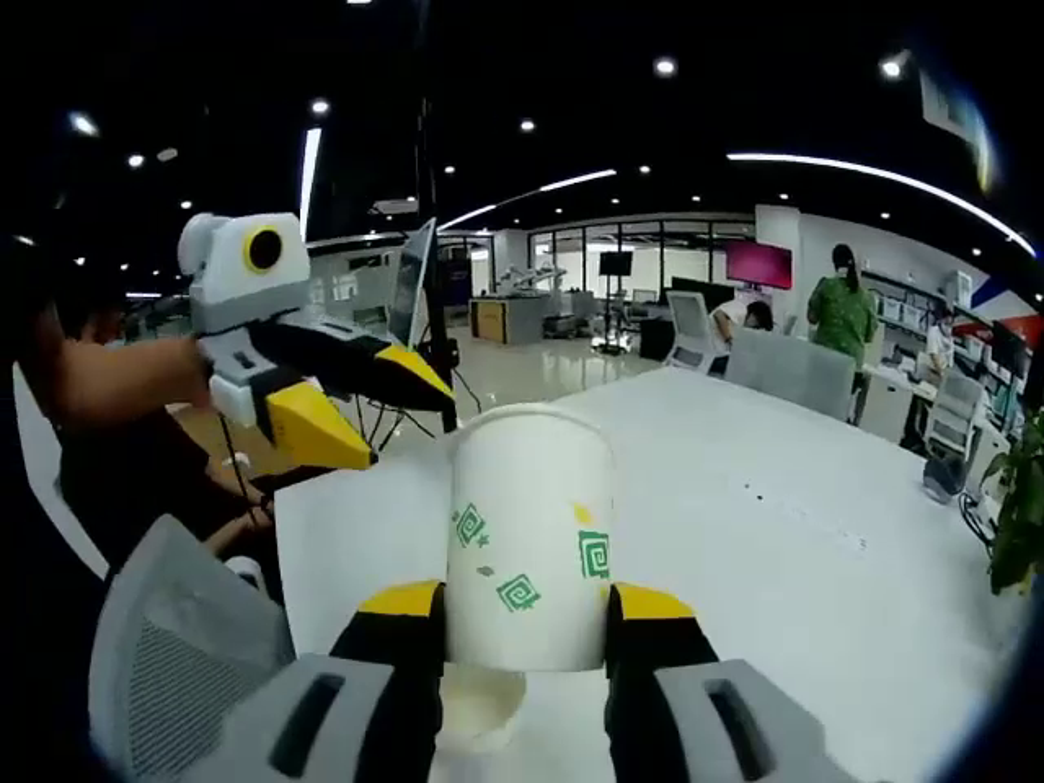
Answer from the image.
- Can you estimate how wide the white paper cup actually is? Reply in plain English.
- Looks like 5.1 centimetres.
